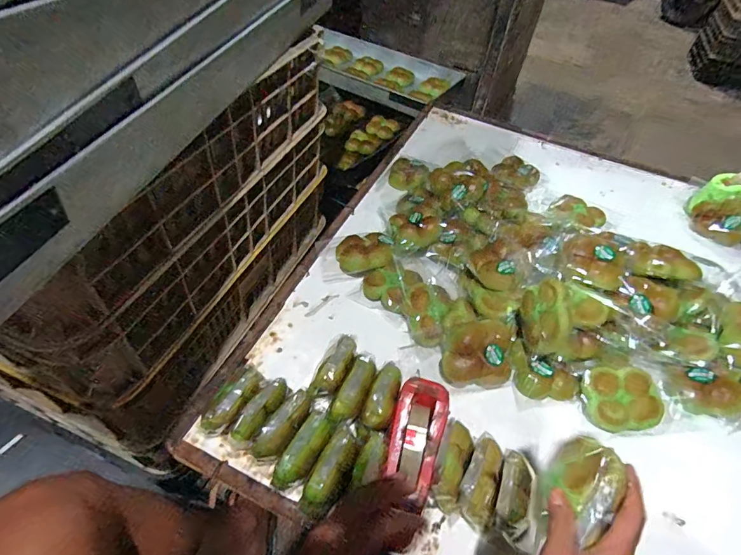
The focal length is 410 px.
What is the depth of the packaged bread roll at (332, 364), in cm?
60.9
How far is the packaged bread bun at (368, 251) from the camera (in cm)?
83.5
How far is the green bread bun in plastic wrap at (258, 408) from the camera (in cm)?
56.3
